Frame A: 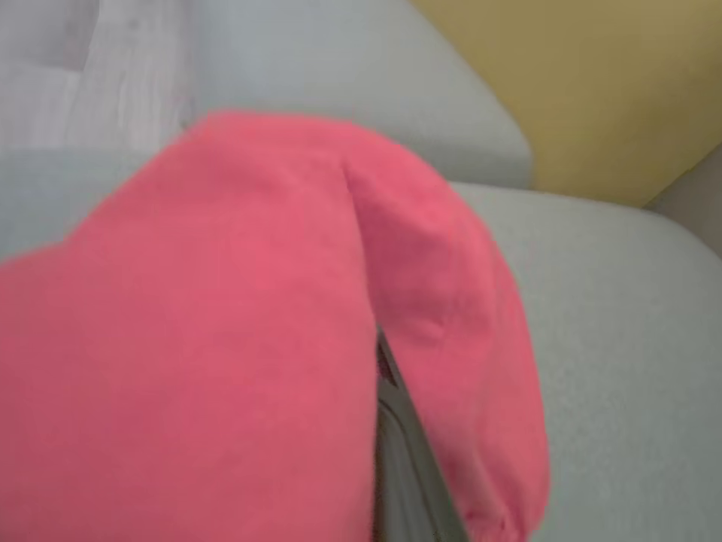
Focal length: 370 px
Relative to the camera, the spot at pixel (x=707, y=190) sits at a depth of 27.7 inches.
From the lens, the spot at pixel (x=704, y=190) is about 27.9 inches away.
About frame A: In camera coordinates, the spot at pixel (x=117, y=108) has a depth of 35.2 inches.
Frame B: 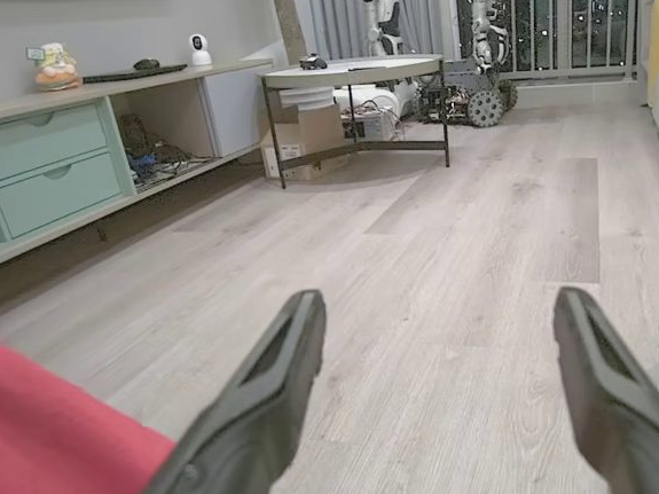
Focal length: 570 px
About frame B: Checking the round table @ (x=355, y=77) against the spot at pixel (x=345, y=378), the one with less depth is the spot at pixel (x=345, y=378).
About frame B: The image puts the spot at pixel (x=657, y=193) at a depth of 68.2 inches.
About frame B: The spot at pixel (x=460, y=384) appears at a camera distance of 40.6 inches.
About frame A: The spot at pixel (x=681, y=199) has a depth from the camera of 29.2 inches.
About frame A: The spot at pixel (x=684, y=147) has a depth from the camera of 25.7 inches.
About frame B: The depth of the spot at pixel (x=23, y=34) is 79.7 inches.
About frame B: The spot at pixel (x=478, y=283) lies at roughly 54.1 inches from the camera.
